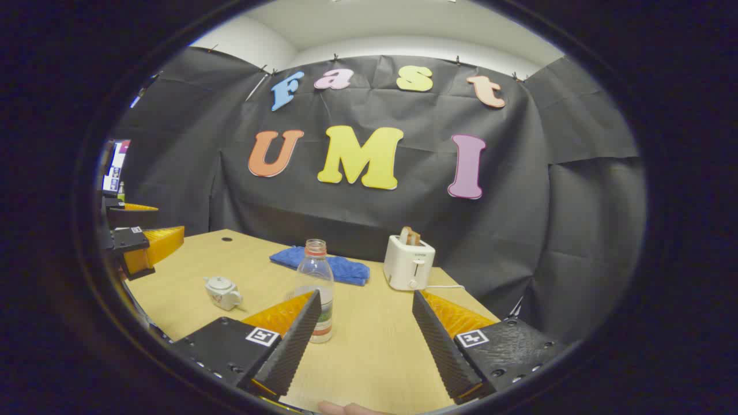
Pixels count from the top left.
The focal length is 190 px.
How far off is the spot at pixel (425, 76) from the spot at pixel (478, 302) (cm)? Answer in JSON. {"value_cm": 117.8}
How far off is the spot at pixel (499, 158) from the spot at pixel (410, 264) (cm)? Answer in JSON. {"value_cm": 61.4}
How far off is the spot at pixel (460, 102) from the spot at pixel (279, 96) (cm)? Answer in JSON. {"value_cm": 112.8}
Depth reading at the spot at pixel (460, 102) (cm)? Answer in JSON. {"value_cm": 67.2}
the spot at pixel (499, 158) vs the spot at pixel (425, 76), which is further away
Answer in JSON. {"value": "spot at pixel (425, 76)"}
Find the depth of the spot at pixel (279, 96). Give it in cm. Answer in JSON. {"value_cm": 92.9}
